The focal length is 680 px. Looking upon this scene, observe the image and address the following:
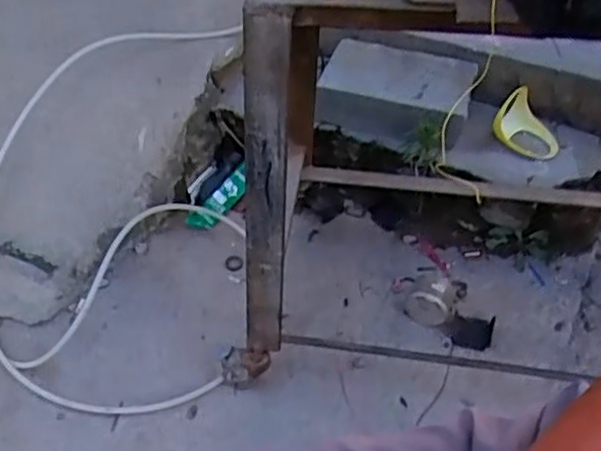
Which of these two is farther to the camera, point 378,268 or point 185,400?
point 378,268

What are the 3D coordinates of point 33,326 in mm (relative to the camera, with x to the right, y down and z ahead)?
(-520, 197, 1334)

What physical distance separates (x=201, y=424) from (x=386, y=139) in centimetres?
72.2

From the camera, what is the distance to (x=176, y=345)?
1299 millimetres

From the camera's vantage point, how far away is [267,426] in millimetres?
1199

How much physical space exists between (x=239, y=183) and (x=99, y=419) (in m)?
0.595

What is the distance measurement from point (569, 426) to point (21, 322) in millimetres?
1181

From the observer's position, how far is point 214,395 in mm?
1232

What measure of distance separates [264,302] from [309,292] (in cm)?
28.4

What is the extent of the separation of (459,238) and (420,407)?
0.408 m

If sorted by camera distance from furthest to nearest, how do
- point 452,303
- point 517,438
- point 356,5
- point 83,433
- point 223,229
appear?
1. point 223,229
2. point 452,303
3. point 83,433
4. point 356,5
5. point 517,438

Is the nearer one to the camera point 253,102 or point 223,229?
point 253,102

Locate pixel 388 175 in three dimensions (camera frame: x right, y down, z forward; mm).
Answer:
(182, -104, 1402)

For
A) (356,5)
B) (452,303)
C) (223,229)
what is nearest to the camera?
(356,5)

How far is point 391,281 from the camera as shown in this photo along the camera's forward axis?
140.0cm

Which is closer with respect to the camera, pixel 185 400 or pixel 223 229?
pixel 185 400

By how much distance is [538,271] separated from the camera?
140.3 cm

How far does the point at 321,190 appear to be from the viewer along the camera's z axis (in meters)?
1.504

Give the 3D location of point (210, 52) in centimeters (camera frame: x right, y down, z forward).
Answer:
(-20.3, -39.4, 154.7)

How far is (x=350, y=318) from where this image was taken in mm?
1353

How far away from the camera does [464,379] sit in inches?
49.15

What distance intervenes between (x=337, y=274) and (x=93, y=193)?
539 mm

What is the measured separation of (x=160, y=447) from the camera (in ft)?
3.867
